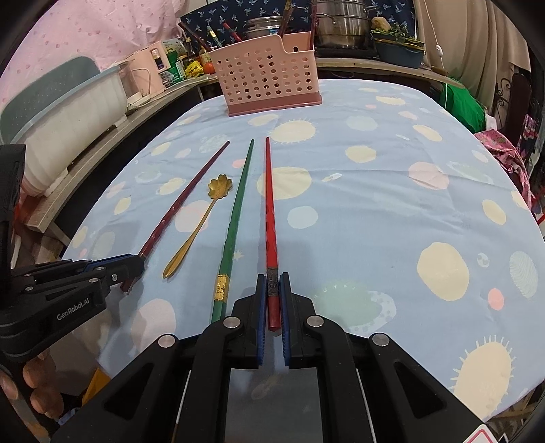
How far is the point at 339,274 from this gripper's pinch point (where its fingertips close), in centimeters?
4.2

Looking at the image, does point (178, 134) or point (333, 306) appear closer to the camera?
point (333, 306)

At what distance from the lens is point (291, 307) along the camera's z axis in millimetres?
89

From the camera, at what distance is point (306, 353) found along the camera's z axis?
0.065 meters

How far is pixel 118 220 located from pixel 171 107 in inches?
24.59

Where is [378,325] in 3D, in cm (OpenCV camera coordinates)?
(6.2, 5.6, 10.4)

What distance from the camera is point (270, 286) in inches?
4.77

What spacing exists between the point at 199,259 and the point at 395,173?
0.647ft

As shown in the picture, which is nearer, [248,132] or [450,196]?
[450,196]

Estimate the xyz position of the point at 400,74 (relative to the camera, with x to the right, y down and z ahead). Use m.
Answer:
(0.504, -0.613, 0.554)

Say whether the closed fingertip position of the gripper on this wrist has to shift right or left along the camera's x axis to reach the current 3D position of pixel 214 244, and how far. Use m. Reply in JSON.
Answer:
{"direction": "left", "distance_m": 0.050}

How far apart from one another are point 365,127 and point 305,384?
291 mm

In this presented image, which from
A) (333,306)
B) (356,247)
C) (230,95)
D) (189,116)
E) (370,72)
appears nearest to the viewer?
(333,306)

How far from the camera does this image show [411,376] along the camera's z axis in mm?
45

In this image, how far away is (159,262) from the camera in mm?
168

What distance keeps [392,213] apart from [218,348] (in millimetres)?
154

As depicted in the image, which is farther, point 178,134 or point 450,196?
point 178,134

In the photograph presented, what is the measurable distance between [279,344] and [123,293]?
150 millimetres

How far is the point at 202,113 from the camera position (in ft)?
1.468

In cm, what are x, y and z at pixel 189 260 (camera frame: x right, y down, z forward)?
(-6.9, 2.6, 16.3)

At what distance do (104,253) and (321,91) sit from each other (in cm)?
48.9

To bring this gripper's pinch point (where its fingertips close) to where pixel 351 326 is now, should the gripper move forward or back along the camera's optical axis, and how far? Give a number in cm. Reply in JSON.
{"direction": "back", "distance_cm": 2.2}

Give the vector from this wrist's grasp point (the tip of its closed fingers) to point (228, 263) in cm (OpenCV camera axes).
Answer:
(-3.4, -1.1, 2.1)

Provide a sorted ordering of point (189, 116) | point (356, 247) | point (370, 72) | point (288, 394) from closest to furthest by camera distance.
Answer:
1. point (288, 394)
2. point (356, 247)
3. point (189, 116)
4. point (370, 72)

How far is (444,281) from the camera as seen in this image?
10.6cm

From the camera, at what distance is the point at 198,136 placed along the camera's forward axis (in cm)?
33.6

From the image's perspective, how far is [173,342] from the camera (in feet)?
0.207
